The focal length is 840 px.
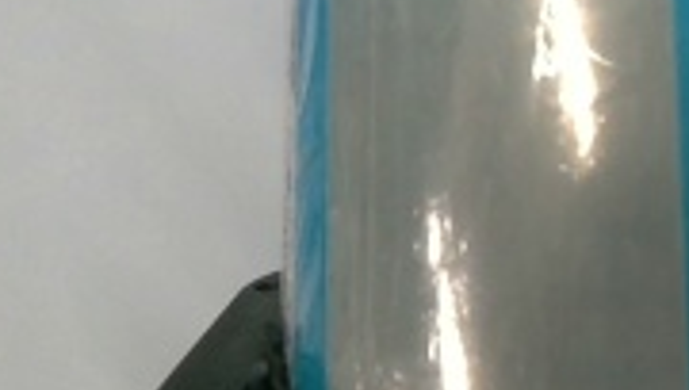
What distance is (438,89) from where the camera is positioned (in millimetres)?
62

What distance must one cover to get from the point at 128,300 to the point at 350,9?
4.59 inches

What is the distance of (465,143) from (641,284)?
1.6cm

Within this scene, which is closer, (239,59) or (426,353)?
(426,353)

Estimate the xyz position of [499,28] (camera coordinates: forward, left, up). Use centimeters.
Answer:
(6.1, -1.1, 1.2)

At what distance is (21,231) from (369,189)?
136 millimetres

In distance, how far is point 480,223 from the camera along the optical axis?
0.196ft

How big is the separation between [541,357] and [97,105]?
13.7 centimetres

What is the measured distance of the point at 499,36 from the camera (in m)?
0.060

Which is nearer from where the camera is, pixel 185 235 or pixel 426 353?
pixel 426 353

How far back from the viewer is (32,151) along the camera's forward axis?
0.184m

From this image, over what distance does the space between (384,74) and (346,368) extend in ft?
0.074

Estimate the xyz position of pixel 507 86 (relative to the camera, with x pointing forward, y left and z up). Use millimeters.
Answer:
(60, -12, 8)

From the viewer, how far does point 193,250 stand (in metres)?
0.164

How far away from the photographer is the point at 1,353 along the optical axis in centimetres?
18.4

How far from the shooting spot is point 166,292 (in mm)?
166

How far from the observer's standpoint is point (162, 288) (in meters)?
0.167

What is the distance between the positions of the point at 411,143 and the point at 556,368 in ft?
0.065

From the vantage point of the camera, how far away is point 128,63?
175 mm

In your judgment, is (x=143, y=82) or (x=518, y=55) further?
(x=143, y=82)

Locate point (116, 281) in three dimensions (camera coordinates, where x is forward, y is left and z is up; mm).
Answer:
(172, 43, -17)
